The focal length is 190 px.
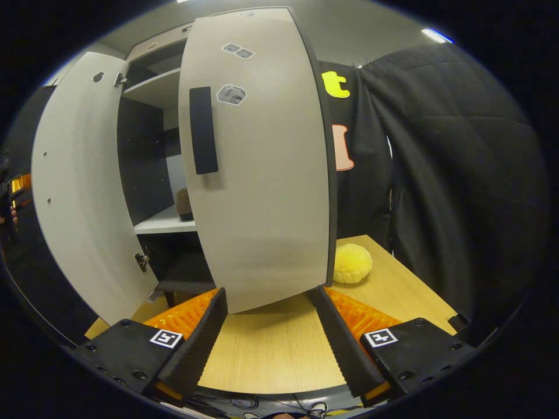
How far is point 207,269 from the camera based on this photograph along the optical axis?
0.52 meters

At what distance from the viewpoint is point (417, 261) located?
730mm

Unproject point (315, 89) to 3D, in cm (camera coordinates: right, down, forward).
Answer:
(7.3, -26.2, 28.2)

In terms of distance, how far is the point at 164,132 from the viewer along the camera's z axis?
54.5cm

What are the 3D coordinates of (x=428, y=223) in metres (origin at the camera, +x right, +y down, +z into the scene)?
(0.701, 0.067, 0.665)

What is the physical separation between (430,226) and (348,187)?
49.8 centimetres

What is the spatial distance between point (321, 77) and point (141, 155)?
53.4 centimetres

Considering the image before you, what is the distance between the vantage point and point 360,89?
2.887 ft

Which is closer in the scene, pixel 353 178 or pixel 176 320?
pixel 176 320

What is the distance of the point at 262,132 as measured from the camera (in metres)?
0.28

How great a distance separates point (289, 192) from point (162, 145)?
0.55 metres

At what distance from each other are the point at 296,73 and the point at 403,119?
77.9cm

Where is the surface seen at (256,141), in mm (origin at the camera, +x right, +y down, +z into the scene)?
(-36, -124, 279)

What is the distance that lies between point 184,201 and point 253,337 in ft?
1.38

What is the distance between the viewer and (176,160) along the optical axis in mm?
584

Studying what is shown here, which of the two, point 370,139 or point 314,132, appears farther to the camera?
point 370,139

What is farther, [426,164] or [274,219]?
[426,164]

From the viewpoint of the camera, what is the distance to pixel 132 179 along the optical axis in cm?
38.3

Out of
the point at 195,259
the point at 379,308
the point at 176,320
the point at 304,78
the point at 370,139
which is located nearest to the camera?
the point at 176,320

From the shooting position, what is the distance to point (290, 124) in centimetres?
28.9

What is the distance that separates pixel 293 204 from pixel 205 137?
0.19 metres

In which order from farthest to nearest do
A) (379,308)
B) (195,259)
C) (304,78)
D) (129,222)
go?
(195,259) > (379,308) > (129,222) > (304,78)

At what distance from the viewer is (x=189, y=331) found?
0.231 feet
